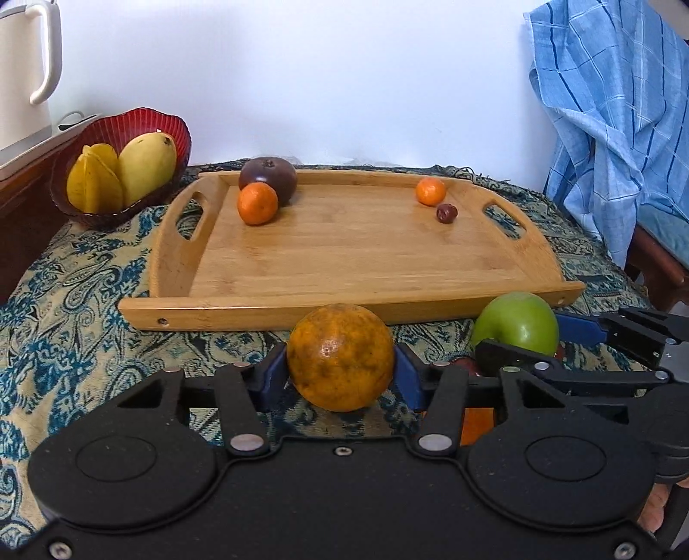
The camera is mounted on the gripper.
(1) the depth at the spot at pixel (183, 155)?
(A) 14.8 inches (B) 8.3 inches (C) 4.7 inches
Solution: A
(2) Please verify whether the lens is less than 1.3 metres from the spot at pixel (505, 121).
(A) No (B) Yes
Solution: B
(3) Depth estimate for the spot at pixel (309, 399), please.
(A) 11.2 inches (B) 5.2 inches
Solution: B
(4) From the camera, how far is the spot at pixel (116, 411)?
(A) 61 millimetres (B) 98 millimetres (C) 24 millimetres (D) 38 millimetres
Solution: A
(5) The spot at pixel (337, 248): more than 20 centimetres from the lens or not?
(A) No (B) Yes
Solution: B
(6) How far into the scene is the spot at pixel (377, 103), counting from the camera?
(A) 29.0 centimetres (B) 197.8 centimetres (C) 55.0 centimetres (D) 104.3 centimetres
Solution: C
